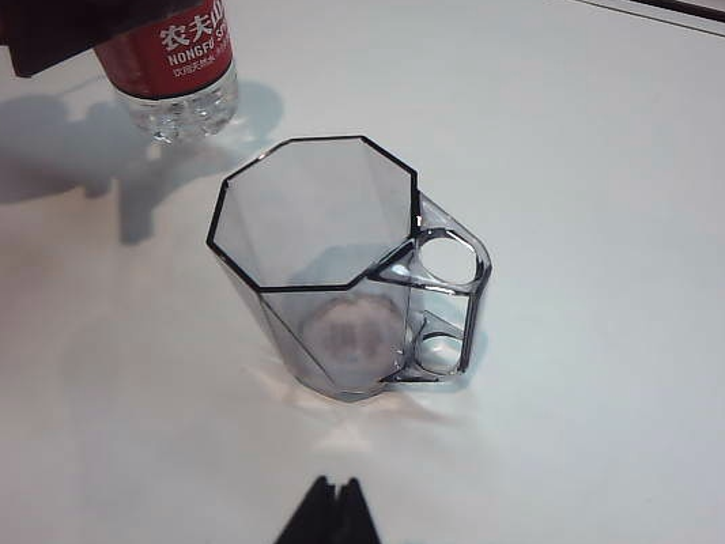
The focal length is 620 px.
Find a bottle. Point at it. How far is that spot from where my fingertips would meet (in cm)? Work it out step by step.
Where the fingertips would meet: at (340, 505), depth ≈ 9.6 cm
Bottle: at (170, 68), depth ≈ 31.1 cm
Forward = object depth − fingertip depth = 31.1 − 9.6 = 21.5 cm
Right of the fingertips ≈ -10.5 cm
Down from the fingertips ≈ -13.5 cm
Straight-line distance = √(forward² + right² + down²) = √(21.5² + (-10.5)² + (-13.5)²) = 27.5 cm
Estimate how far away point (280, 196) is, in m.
0.259
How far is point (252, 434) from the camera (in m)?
0.284
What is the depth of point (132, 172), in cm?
39.6
